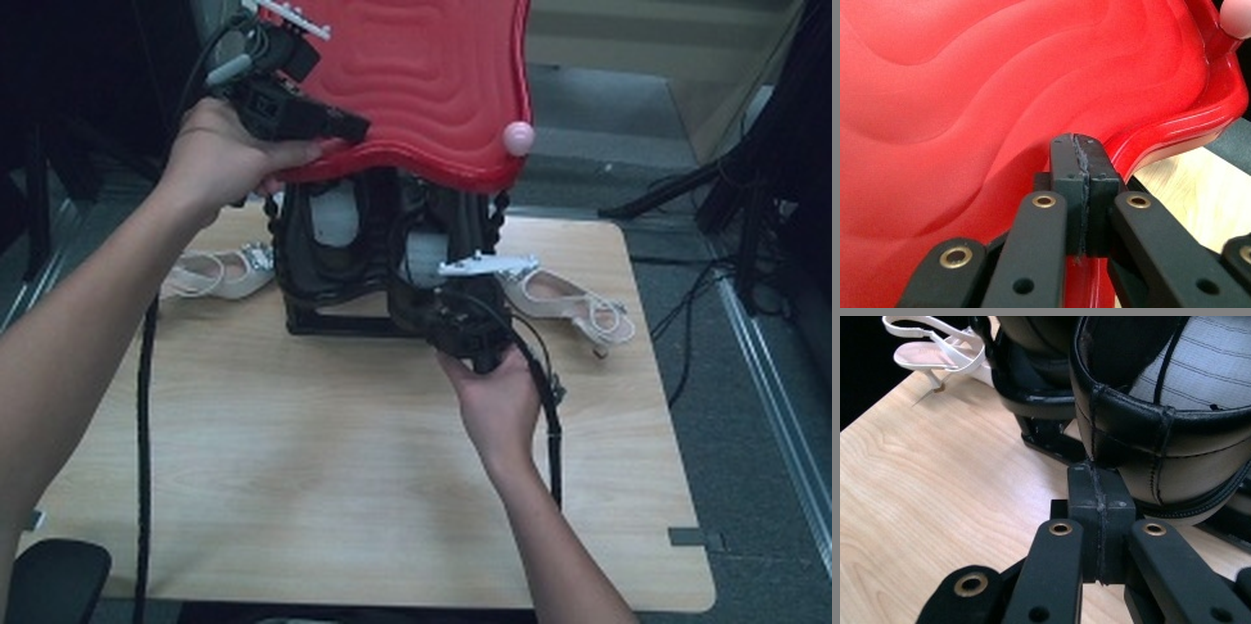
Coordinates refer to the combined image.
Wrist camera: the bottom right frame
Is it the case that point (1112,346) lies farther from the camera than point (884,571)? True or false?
False
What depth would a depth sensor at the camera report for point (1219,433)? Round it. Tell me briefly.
7 cm, roughly.
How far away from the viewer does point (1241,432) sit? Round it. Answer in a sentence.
The depth is 7 cm.
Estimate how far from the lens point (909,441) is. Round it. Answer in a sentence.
The depth is 40 cm.
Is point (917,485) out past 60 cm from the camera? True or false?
False
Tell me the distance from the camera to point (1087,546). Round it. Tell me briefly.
8 cm from the camera.
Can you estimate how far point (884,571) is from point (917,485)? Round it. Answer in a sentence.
It's about 10 cm.
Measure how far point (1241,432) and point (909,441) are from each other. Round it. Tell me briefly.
About 40 cm.
